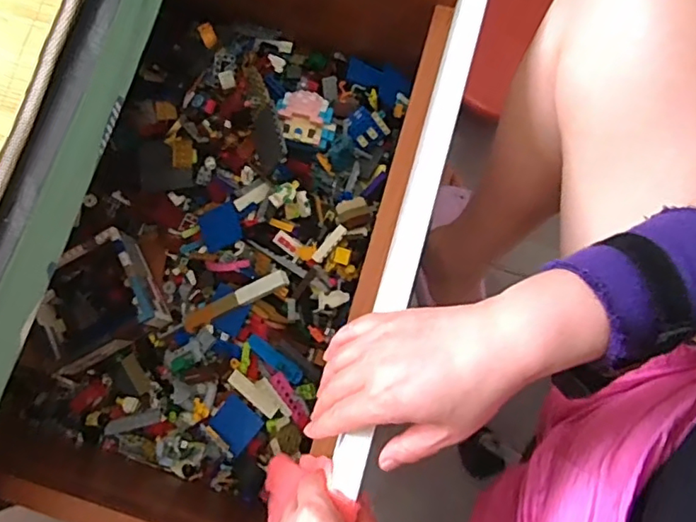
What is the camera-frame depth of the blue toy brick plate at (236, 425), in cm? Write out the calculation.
Opposite edges: (218, 409), (252, 440)
Physical size parallel to the image plane ≈ 4.8 cm
Size in pixels = √((252 − 218)² + (440 − 409)²) = 46 px
Focal length ≈ 570 px
Depth = focal length × physical size / size in pixels = 570 × 4.8 / 46 = 59.5 cm
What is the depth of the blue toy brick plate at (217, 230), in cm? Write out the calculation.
Opposite edges: (200, 235), (240, 214)
Physical size parallel to the image plane ≈ 5.3 cm
Size in pixels = √((240 − 200)² + (235 − 214)²) = 45 px
Depth = focal length × physical size / size in pixels = 570 × 5.3 / 45 = 67.1 cm
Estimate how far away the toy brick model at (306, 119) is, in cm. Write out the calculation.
Opposite edges: (277, 113), (333, 113)
Physical size parallel to the image plane ≈ 6.2 cm
Size in pixels = 333 − 277 = 56 px
Depth = focal length × physical size / size in pixels = 570 × 6.2 / 56 = 63.1 cm
